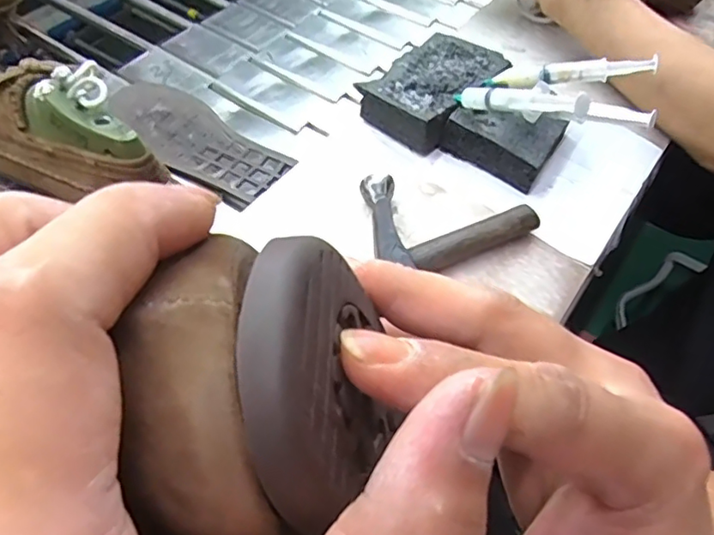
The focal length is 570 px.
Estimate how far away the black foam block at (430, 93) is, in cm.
51.5
